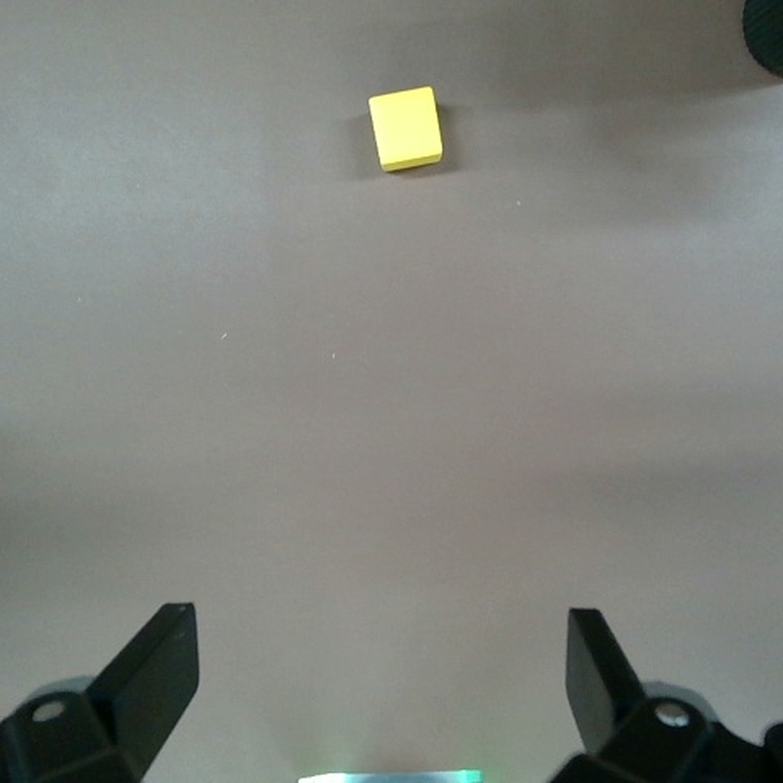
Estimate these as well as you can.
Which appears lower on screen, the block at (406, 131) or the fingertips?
the fingertips

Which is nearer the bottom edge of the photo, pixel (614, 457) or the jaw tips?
the jaw tips

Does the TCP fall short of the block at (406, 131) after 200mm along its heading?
yes

